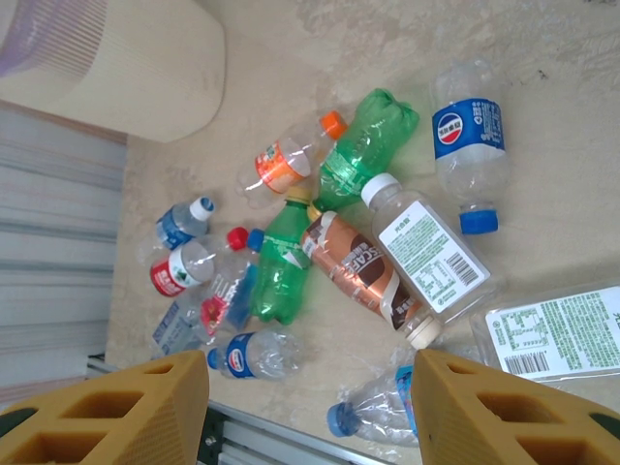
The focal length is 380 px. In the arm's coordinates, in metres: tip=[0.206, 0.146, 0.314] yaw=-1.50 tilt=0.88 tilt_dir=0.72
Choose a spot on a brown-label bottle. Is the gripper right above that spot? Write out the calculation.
Brown-label bottle: at (347, 257)
Where the gripper would land: (507, 323)
Offset right in the image ~ -0.136 m
Offset up in the image ~ 0.061 m
Image right, in the arm's axes = (cos(yaw), sin(yaw)) = (cos(-1.50), sin(-1.50)) = (0.071, -0.997)
Image up, in the arm's axes = (-sin(yaw), cos(yaw)) = (0.997, 0.071)
Move = offset right * image right + offset up * image up = -0.136 * (0.071, -0.997) + 0.061 * (0.997, 0.071) = (0.051, 0.140) m
Goal = tip + move = (0.206, 0.146) + (0.051, 0.140) = (0.257, 0.286) m
Length of the move = sqrt(0.051**2 + 0.140**2) = 0.149 m
Lined up (within 0.02 m)? 0.149 >= 0.02, so no
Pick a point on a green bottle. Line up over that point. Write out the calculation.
Green bottle: at (384, 123)
Where the gripper would land: (507, 323)
Offset right in the image ~ -0.090 m
Offset up in the image ~ 0.188 m
Image right, in the arm's axes = (cos(yaw), sin(yaw)) = (cos(-1.50), sin(-1.50)) = (0.071, -0.997)
Image up, in the arm's axes = (-sin(yaw), cos(yaw)) = (0.997, 0.071)
Move = offset right * image right + offset up * image up = -0.090 * (0.071, -0.997) + 0.188 * (0.997, 0.071) = (0.181, 0.103) m
Goal = tip + move = (0.206, 0.146) + (0.181, 0.103) = (0.387, 0.249) m
Length of the move = sqrt(0.181**2 + 0.103**2) = 0.208 m
Lined up before moving (within 0.02 m)? 0.208 >= 0.02, so no
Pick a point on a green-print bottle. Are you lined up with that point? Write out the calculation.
Green-print bottle: at (283, 263)
Where the gripper would land: (507, 323)
Offset right in the image ~ -0.222 m
Offset up in the image ~ 0.060 m
Image right, in the arm's axes = (cos(yaw), sin(yaw)) = (cos(-1.50), sin(-1.50)) = (0.071, -0.997)
Image up, in the arm's axes = (-sin(yaw), cos(yaw)) = (0.997, 0.071)
Move = offset right * image right + offset up * image up = -0.222 * (0.071, -0.997) + 0.060 * (0.997, 0.071) = (0.044, 0.226) m
Goal = tip + move = (0.206, 0.146) + (0.044, 0.226) = (0.250, 0.372) m
Length of the move = sqrt(0.044**2 + 0.226**2) = 0.230 m
Lined up (within 0.02 m)? 0.230 >= 0.02, so no
